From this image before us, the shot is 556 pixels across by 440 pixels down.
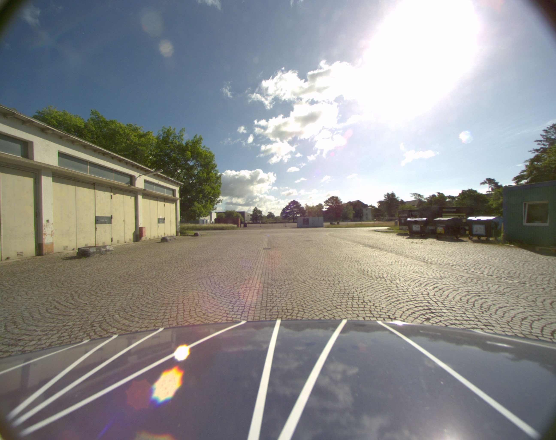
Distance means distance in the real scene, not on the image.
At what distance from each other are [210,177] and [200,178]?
4.71ft

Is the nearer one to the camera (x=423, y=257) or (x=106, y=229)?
(x=423, y=257)

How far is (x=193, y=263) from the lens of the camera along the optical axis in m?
7.76

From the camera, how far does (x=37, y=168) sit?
8011 mm

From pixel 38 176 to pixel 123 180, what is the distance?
18.8ft

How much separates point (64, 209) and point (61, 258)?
2461 millimetres

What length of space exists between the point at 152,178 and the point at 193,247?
8.20 metres

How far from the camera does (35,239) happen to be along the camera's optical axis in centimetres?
824

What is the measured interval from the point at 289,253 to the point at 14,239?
11.1 meters

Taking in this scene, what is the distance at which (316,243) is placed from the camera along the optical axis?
13.8 meters

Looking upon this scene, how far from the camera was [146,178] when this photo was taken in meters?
15.4

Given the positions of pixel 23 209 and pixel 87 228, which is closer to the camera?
pixel 23 209

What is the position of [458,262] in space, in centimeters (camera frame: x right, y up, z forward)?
(711, -157, 772)

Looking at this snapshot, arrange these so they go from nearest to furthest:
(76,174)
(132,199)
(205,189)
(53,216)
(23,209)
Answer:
(23,209) < (53,216) < (76,174) < (132,199) < (205,189)

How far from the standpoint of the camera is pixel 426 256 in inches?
352

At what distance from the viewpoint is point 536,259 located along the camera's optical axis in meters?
7.54

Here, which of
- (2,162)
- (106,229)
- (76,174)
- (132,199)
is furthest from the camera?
(132,199)

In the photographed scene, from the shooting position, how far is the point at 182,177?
28.4 m

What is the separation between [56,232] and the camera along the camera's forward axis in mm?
9085

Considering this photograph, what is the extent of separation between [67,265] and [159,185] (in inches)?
442

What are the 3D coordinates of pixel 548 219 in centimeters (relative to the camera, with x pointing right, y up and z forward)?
(1229, 14, 890)

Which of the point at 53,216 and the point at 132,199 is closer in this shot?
the point at 53,216

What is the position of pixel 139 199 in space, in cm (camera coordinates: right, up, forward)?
(-1038, 168, 1455)
